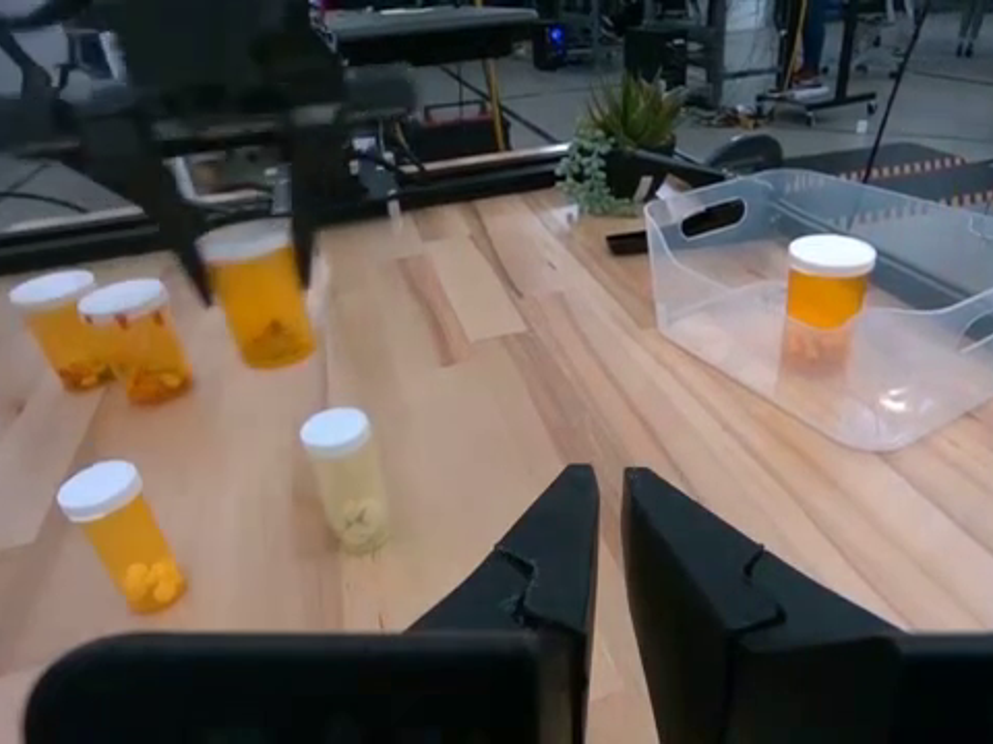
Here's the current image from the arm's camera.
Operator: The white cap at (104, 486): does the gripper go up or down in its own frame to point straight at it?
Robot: Down
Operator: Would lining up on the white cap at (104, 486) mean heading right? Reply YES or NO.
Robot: NO
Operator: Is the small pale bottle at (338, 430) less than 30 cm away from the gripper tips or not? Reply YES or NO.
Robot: YES
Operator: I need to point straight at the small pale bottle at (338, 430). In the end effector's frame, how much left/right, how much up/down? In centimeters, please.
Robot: Left by 10 cm, down by 6 cm
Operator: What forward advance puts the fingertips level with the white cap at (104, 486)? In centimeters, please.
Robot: About 12 cm
